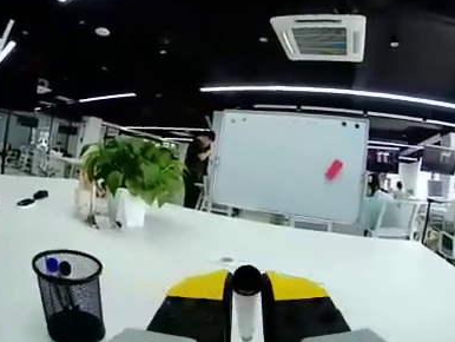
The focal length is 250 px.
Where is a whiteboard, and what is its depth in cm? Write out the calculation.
Position in the image: (285, 168)
Edge pixels: (282, 217), (293, 113)
Size in the image = sqrt((293 - 282)**2 + (217 - 113)**2) = 105 px
Real size ~ 62.0 cm
Distance from the camera = focal length * real size / size in the image = 250 * 62.0 / 105 = 147.6 cm
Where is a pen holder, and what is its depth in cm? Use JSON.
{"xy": [68, 294], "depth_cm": 18.6}
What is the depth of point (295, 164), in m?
1.410
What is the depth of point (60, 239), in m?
0.493
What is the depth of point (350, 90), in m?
3.832
